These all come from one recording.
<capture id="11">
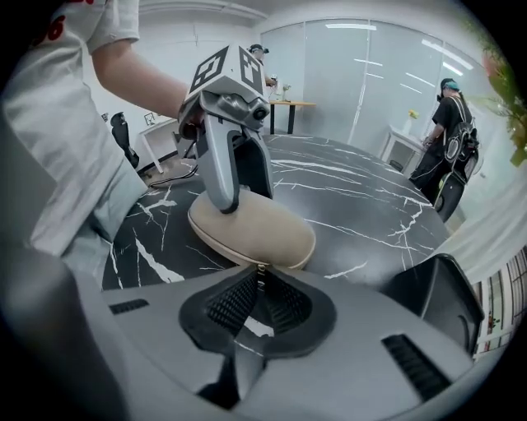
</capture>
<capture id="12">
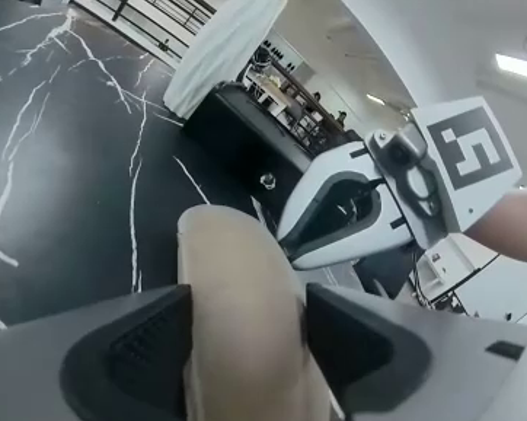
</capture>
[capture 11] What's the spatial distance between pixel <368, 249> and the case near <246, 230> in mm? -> Taking depth into account, pixel <368, 249> and the case near <246, 230> are 172 millimetres apart.
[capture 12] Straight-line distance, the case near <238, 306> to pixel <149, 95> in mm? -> The distance of the case near <238, 306> from pixel <149, 95> is about 289 millimetres.
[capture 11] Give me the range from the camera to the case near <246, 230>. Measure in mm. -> The depth at the case near <246, 230> is 113 millimetres.
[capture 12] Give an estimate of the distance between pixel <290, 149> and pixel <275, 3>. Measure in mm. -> Between pixel <290, 149> and pixel <275, 3>, the distance is 192 millimetres.
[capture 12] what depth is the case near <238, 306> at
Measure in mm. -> The estimated depth of the case near <238, 306> from the camera is 91 millimetres.
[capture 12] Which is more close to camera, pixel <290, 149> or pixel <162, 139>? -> Of pixel <290, 149> and pixel <162, 139>, the lower depth value goes to pixel <162, 139>.
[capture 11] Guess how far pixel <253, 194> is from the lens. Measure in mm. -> Seen from the camera, pixel <253, 194> lies at a depth of 127 millimetres.
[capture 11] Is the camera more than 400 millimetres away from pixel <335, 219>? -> No
